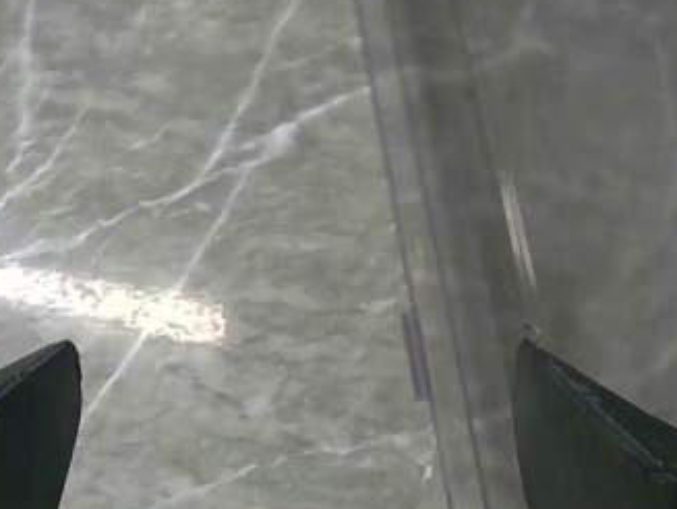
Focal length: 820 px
I want to know how far the spot at pixel (125, 5) is from the camera. Measure in centimeters. Reply in plain English.
Answer:
45.1 centimeters, roughly.
What is the distance between the camera and the spot at pixel (352, 507) in centimeters? Reply in plain English.
Answer:
Its depth is about 38.8 centimeters.
Check: the spot at pixel (379, 282) nearer than 65 centimeters to camera?
Answer:
Yes.
For this image, determine the depth of the spot at pixel (630, 174). Measure in centimeters. Reply in plain English.
Answer:
The camera is 41.6 centimeters from the spot at pixel (630, 174).
What's the camera's distance to the spot at pixel (644, 313) in centimeters? Reply in plain English.
Answer:
That's 40.1 centimeters.
Estimate, in the real 3D scene, the distance from the spot at pixel (644, 313) to the spot at pixel (125, 5). Measure in centimeters. Reply in plain English.
Answer:
Around 32.0 centimeters, point to point.
depth of the spot at pixel (98, 166)
Measure in centimeters. Reply in plain English.
Answer:
Roughly 43.1 centimeters from the viewpoint.
